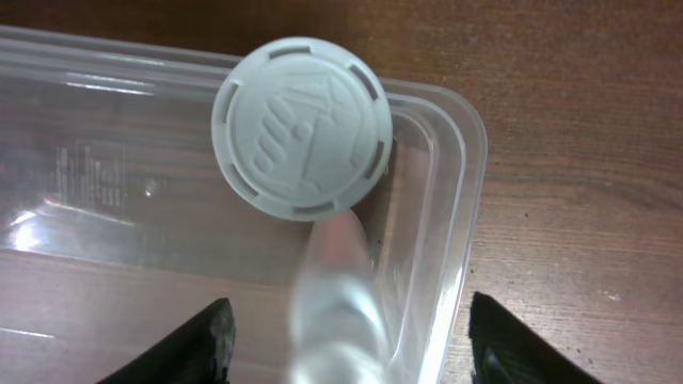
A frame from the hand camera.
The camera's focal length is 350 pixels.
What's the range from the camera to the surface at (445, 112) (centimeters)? Approximately 20.1 cm
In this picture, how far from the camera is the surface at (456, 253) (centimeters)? Approximately 21.6 cm
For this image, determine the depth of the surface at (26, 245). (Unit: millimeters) Approximately 225 mm
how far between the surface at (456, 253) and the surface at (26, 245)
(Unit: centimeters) Approximately 27.8 cm
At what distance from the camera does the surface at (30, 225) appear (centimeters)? Approximately 22.2 cm
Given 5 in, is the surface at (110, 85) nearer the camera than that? No
